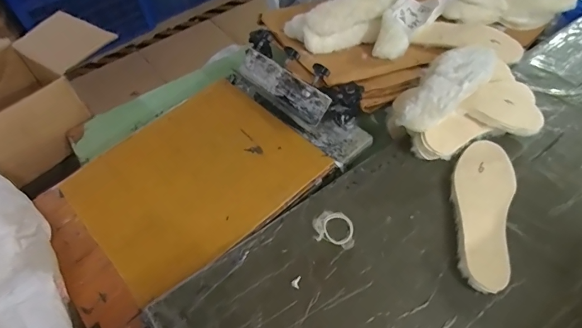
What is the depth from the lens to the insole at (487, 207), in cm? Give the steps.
Opposite edges: (488, 140), (477, 290)
Actual size across the line of sight ≈ 24.4 cm
Size in pixels = √((488 − 477)² + (290 − 140)²) = 150 px
Focal length ≈ 370 px
Distance from the camera = focal length × actual size ÷ size in pixels = 370 × 24.4 ÷ 150 = 60.2 cm
